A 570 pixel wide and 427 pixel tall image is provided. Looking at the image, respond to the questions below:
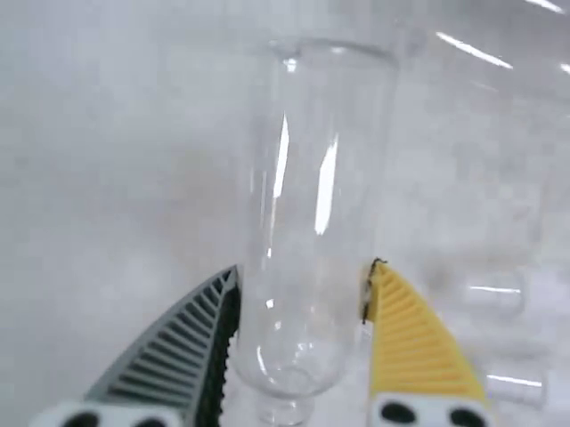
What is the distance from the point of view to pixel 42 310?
0.19 metres

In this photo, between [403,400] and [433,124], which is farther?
[433,124]

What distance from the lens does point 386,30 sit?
0.15m

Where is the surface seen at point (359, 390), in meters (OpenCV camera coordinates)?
(0.033, 0.081, 0.184)

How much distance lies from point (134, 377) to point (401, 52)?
5.41 inches

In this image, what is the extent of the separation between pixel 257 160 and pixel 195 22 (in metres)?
0.06

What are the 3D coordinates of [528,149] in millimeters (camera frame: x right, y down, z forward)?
(93, -25, 156)

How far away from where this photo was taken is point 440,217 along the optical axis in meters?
0.16

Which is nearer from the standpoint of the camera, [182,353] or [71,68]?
[182,353]

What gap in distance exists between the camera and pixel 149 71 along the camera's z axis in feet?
0.52

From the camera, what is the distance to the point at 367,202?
0.516 feet

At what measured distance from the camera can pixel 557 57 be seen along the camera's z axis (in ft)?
0.48

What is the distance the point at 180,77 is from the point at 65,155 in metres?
0.06

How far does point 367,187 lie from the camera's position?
6.09 inches

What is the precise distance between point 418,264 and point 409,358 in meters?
0.08

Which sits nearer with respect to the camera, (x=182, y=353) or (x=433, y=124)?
(x=182, y=353)

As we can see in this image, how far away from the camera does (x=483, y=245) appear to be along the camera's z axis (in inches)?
6.53

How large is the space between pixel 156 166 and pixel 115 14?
0.06m

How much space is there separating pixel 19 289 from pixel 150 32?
129 millimetres

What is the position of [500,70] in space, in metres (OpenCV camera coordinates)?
(0.079, -0.053, 0.150)

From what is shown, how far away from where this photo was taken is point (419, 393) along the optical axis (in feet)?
0.27
